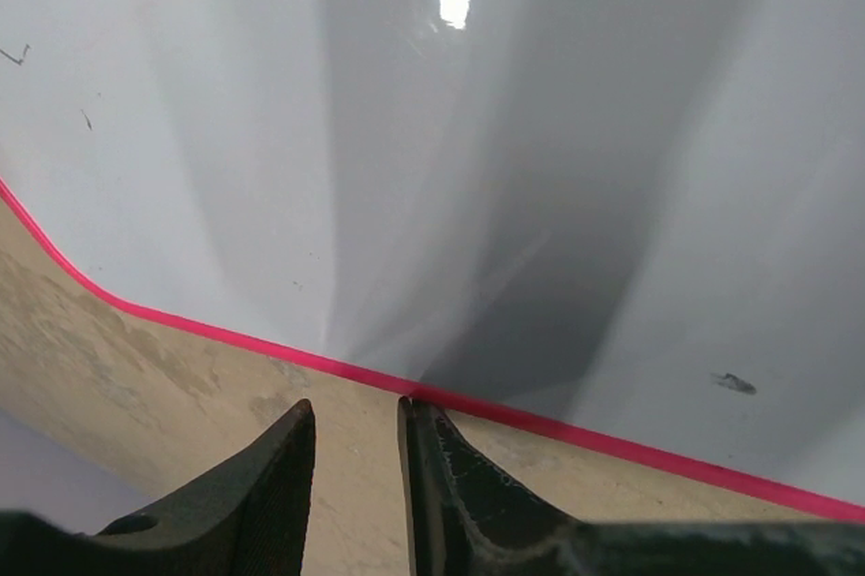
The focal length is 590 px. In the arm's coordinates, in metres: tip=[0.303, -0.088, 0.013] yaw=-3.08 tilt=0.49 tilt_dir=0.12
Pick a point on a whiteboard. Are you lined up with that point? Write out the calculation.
Whiteboard: at (569, 197)
Where the gripper would land: (379, 384)
Error right in the picture ≈ 0.033 m
Error up in the picture ≈ 0.075 m
Picture right, in the arm's axes = (cos(yaw), sin(yaw)) = (cos(-3.08), sin(-3.08)) = (-0.998, -0.062)
Picture up, in the arm's axes = (-sin(yaw), cos(yaw)) = (0.062, -0.998)
Move = error right × picture right + error up × picture up = 0.033 × (-0.998, -0.062) + 0.075 × (0.062, -0.998) = (-0.028, -0.077) m
Goal = tip + move = (0.303, -0.088) + (-0.028, -0.077) = (0.275, -0.165) m
Length of the move = √((-0.028)² + (-0.077)²) = 0.082 m
Lined up (within 0.02 m)? 0.082 ≥ 0.02, so no
